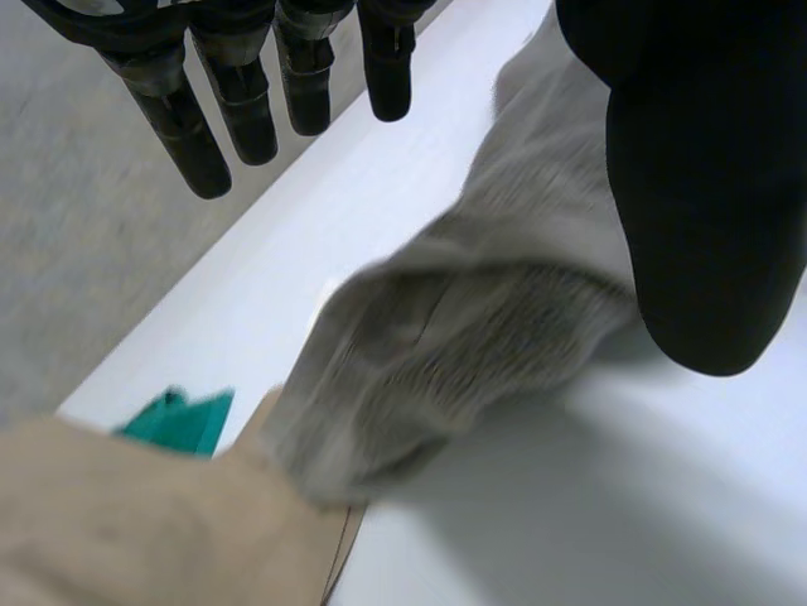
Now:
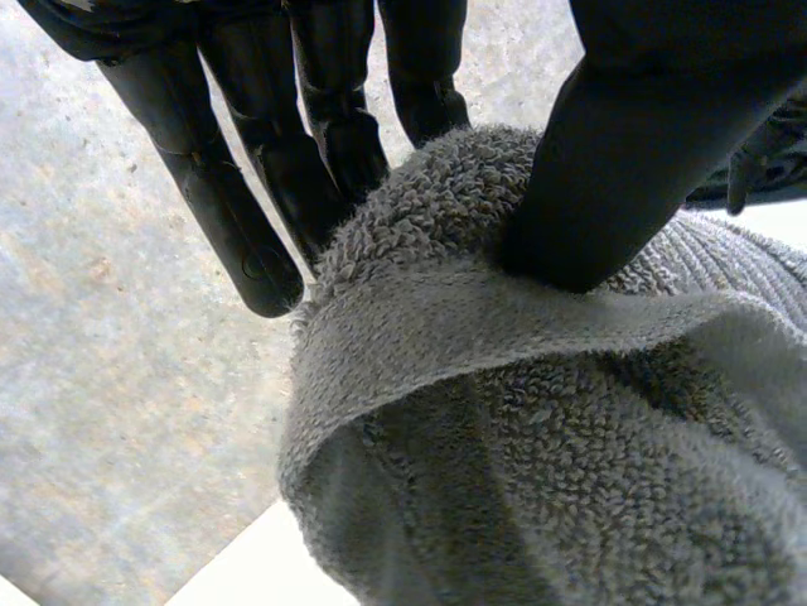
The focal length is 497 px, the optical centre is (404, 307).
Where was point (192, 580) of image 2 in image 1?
[62, 403]
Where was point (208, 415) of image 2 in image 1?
[35, 226]
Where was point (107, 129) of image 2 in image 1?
out of view
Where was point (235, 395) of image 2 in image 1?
[64, 201]
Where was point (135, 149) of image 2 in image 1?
out of view
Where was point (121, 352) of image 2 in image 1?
out of view
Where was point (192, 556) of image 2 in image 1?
[56, 380]
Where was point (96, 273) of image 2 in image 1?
out of view
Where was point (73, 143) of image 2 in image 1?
out of view
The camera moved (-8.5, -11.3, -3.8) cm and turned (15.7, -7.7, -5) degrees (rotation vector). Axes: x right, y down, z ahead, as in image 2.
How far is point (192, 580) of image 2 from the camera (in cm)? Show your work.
Match in image 1: (62, 403)
Lens distortion: small
With the camera's turn undone = (62, 403) rotated by (-15.7, 7.7, 5) degrees = (117, 512)
Parallax in x = 117 − 192 = -75 px
Pixels from centre = 117 − 404 = -287 px
Depth = (focal length × move right − pixels from centre × move ahead) / parallax = (497 × (-8.5) − (-287) × (-3.8)) / (-75) = (-4224.5 − 1090.6) / (-75) = -5315.1 / (-75) = 70.9 cm
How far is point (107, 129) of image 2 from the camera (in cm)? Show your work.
Match in image 1: out of view, so can't triangulate
Depth by eye ≈ 61.7 cm
